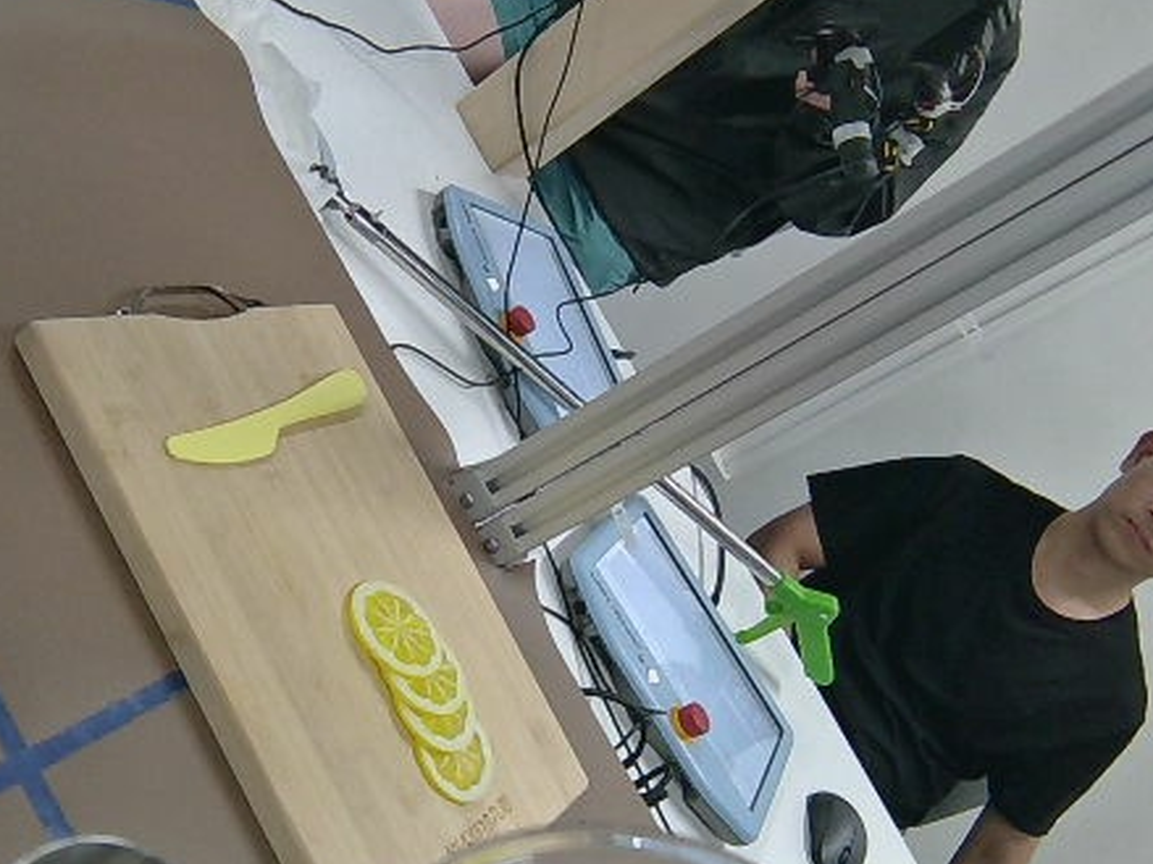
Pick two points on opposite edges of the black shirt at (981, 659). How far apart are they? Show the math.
Real span ≈ 49.4 cm
Edge pixels: (958, 458), (999, 810)
Apparent span = √((999 − 958)² + (810 − 458)²) = 354 px
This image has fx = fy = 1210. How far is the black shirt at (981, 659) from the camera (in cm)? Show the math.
Distance from the camera = focal length × real span / apparent span = 1210 × 49.4 / 354 = 168.9 cm
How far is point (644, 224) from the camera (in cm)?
165.9
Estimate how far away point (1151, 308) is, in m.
2.288
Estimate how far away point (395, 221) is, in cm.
114.2
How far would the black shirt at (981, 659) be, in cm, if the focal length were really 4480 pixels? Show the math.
Distance from the camera = focal length × real span / apparent span = 4480 × 49.4 / 354 = 625.2 cm
